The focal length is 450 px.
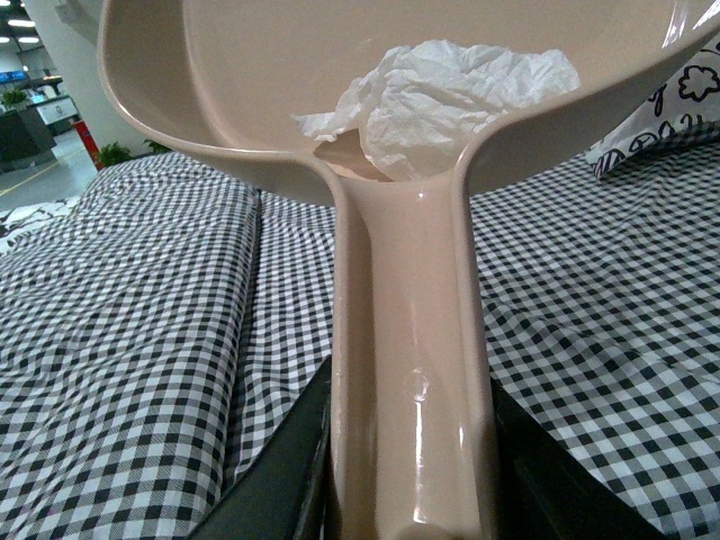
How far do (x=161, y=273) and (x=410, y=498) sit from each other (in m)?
0.654

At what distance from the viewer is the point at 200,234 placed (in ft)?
2.547

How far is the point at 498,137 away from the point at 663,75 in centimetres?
4.3

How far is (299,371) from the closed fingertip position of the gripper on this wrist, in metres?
0.445

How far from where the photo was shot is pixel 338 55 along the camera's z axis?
0.189 meters

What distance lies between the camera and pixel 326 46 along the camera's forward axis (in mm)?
192

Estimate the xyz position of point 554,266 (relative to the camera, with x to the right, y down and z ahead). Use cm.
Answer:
(25.7, -1.3, 59.0)

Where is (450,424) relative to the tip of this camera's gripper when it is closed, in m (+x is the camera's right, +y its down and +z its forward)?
(0.007, 0.005, -0.021)

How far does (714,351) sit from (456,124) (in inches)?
16.44

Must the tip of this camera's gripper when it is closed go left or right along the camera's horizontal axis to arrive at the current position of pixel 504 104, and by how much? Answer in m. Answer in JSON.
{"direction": "right", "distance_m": 0.037}

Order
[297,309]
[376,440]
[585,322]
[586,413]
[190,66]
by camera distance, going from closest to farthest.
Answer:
[376,440]
[190,66]
[586,413]
[585,322]
[297,309]

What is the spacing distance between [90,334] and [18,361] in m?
0.080

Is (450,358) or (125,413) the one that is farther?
(125,413)

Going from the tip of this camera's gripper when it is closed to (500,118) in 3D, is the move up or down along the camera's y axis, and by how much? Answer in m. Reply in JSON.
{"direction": "up", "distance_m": 0.054}

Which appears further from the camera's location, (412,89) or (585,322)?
(585,322)

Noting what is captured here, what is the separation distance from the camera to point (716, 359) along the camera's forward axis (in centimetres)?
40.2

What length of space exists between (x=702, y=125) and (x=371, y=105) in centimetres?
90.4

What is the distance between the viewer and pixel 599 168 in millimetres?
786

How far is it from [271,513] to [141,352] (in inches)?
18.78

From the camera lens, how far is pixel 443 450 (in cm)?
7.9

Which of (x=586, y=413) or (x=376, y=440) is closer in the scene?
(x=376, y=440)

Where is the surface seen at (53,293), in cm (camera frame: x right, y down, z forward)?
(-45.6, 2.5, 66.3)

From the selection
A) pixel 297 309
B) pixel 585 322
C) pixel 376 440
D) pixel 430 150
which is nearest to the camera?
pixel 376 440

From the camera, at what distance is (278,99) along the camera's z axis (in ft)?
0.633

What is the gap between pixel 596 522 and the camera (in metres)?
0.061

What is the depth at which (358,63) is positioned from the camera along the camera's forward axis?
0.184 metres

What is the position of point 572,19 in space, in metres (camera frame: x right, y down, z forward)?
(0.078, -0.094, 0.163)
